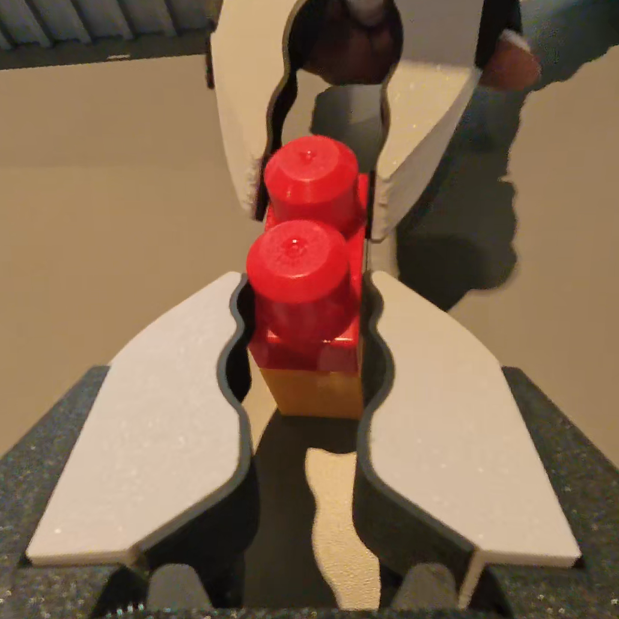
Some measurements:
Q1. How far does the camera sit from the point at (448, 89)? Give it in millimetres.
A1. Looks like 140 mm.

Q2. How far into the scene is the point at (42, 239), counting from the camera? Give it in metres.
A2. That's 0.249 m.

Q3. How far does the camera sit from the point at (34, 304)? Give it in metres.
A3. It's about 0.225 m away.

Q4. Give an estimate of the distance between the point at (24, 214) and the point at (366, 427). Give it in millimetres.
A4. That's roughly 253 mm.

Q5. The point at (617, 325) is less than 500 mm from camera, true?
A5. yes

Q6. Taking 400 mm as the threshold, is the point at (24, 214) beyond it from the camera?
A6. no

